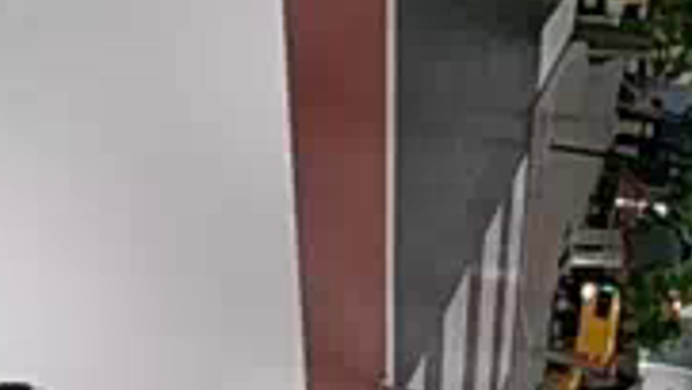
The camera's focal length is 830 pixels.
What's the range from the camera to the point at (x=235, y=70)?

approximately 0.51 metres

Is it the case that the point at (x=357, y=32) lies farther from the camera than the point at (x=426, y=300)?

no

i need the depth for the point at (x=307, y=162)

approximately 3.00 metres

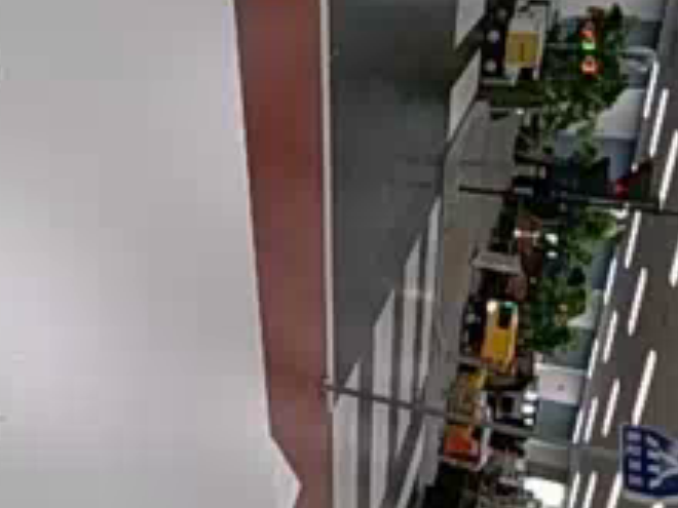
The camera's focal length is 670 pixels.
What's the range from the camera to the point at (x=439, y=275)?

approximately 7.29 metres

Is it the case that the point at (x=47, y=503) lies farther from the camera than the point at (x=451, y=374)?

no

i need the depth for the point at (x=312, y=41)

approximately 3.05 metres

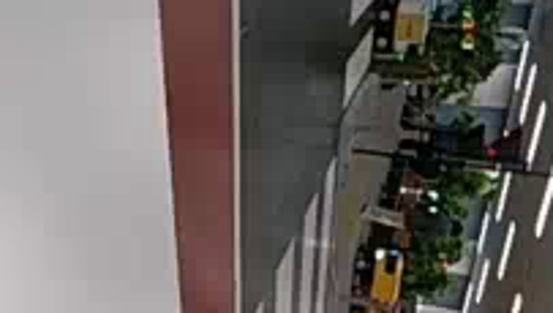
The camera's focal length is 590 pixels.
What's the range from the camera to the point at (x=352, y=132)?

approximately 7.39 metres

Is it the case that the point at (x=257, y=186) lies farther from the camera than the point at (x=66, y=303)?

yes

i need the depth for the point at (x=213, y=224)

approximately 3.40 metres

